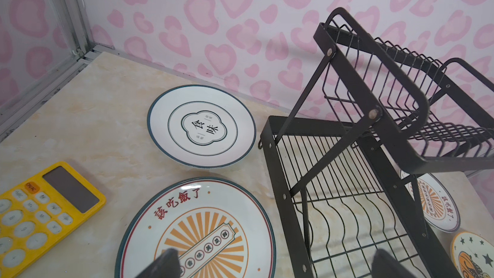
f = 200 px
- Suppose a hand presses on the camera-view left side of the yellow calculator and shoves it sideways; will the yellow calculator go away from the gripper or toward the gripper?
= toward the gripper
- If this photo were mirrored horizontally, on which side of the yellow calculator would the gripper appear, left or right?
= left
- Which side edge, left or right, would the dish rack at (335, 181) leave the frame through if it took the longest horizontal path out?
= left
